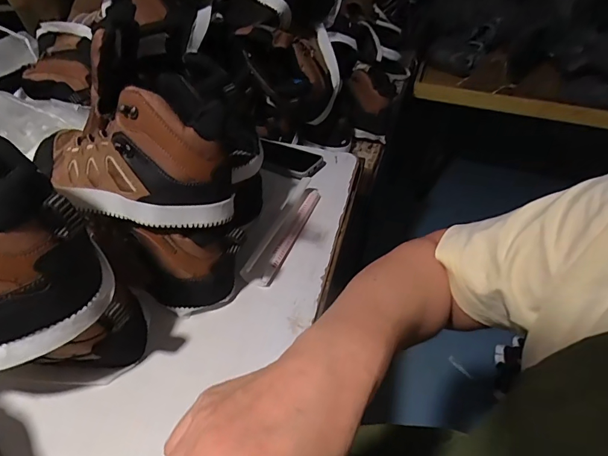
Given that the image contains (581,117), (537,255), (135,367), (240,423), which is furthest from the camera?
(581,117)

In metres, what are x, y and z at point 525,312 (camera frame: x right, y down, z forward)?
(0.157, 0.061, 0.301)

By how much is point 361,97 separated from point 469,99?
900mm

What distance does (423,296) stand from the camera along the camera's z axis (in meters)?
0.30

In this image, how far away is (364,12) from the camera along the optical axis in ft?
4.79

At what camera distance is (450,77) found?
5.779 ft

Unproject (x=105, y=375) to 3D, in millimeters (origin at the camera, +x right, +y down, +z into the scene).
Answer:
(-198, 147, 398)

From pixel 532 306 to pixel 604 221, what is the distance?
7.6 cm

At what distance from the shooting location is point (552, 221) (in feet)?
0.94

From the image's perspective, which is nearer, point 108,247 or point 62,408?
point 62,408

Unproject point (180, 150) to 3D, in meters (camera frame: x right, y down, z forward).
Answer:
(-0.111, -0.069, 0.362)

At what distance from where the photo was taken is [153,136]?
36.3 centimetres

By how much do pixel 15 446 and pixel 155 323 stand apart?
15.8 centimetres

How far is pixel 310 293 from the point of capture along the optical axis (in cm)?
51.3

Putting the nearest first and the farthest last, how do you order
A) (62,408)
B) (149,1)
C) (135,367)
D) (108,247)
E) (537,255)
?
(537,255)
(62,408)
(135,367)
(108,247)
(149,1)

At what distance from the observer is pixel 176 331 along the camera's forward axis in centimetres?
45.0

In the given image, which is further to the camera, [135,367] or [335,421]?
[135,367]

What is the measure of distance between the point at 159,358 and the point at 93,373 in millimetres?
63

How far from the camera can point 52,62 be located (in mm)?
653

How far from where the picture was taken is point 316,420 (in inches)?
7.60

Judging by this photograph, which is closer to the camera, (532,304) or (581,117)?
(532,304)

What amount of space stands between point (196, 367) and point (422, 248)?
258mm

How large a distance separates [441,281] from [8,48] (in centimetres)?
93.3
